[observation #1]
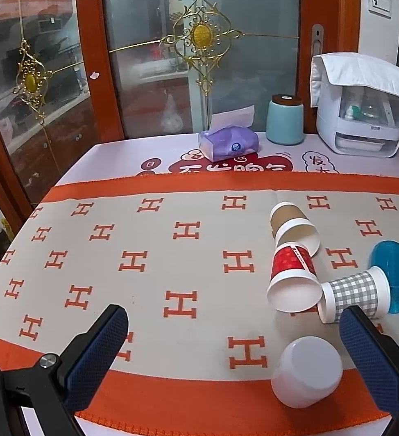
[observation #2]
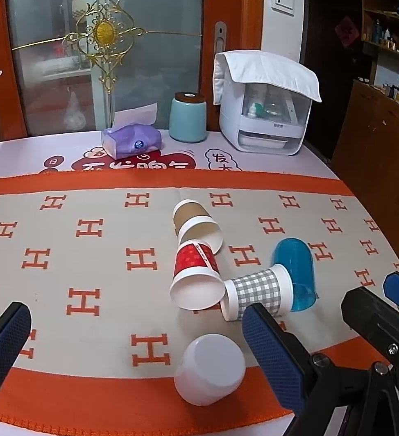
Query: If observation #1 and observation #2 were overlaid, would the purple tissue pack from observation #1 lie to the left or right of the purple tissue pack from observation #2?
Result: right
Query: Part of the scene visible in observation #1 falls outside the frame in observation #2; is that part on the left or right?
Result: left
